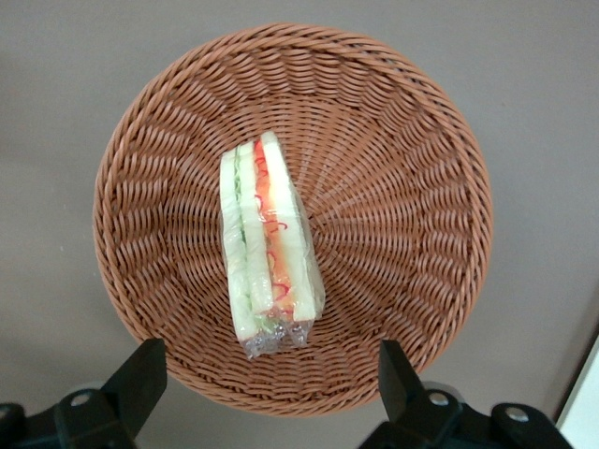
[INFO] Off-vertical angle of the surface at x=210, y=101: 29 deg
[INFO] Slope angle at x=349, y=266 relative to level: 4 deg
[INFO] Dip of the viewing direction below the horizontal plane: 80 deg
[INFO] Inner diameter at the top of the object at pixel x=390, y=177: 271mm
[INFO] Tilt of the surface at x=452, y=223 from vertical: 25 deg
